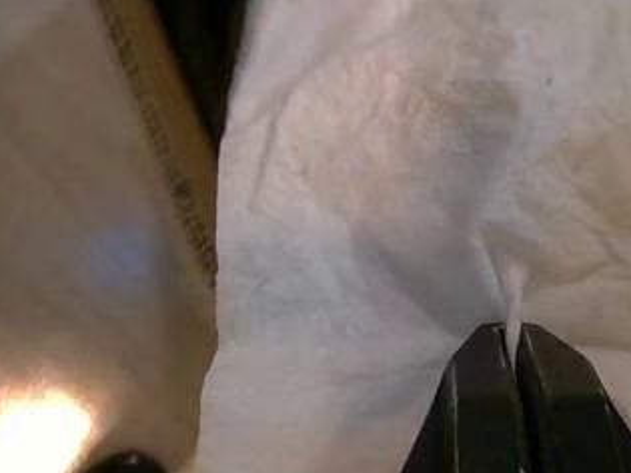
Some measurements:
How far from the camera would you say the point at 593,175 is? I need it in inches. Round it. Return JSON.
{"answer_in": 4}
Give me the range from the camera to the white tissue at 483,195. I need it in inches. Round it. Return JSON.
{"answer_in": 4}
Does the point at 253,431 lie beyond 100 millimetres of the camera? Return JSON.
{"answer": true}
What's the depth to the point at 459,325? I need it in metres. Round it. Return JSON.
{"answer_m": 0.11}
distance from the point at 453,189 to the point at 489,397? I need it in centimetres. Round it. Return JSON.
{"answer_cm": 4}
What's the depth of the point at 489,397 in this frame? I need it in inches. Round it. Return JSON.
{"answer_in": 3}
